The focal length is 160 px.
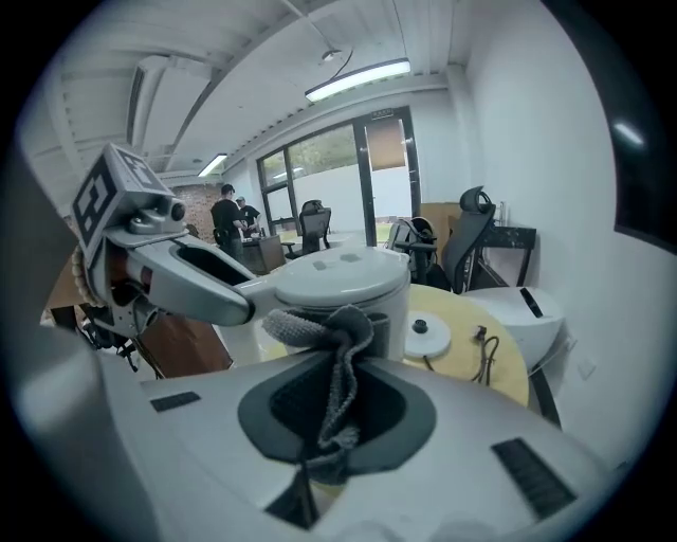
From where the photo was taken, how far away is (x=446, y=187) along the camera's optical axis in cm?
181.1

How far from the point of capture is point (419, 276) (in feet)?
2.917

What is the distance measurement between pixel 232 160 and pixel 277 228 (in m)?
2.146

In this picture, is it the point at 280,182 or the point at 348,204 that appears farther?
the point at 280,182

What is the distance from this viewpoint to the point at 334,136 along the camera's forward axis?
236.8 centimetres

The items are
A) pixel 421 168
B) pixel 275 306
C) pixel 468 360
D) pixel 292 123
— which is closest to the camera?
pixel 275 306

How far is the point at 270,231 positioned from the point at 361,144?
2.915m

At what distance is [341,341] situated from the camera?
95 millimetres

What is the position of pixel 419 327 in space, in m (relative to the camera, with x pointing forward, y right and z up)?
(0.321, 0.176, -0.135)

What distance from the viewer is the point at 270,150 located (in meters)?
2.907

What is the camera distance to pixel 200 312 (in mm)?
81

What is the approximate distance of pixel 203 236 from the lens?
3.292 meters

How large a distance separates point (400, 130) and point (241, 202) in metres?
3.199

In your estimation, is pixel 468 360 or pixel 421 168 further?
pixel 421 168

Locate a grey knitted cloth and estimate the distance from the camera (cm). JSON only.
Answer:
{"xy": [329, 337], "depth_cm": 9.6}

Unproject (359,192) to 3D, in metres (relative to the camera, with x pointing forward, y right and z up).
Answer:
(2.630, 0.324, 1.326)

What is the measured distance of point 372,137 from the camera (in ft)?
7.022

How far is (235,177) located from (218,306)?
4743 millimetres
